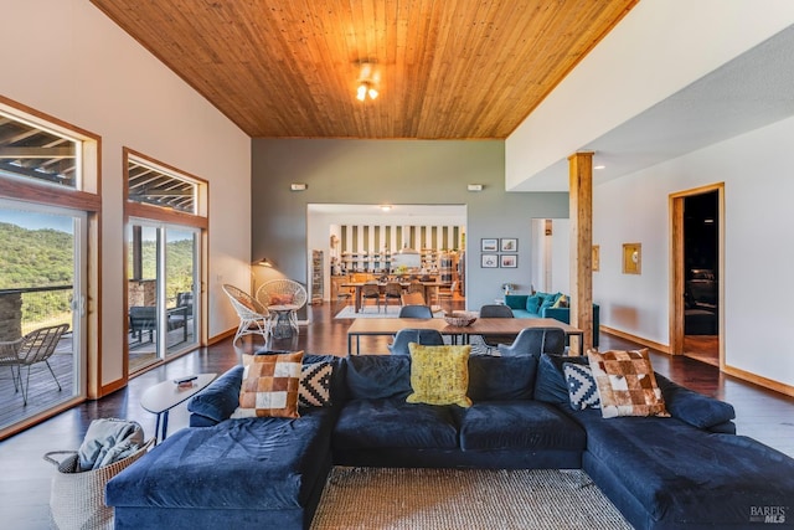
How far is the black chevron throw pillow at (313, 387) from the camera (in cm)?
296.3
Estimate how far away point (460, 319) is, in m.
4.846
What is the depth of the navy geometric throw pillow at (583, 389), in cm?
291.6
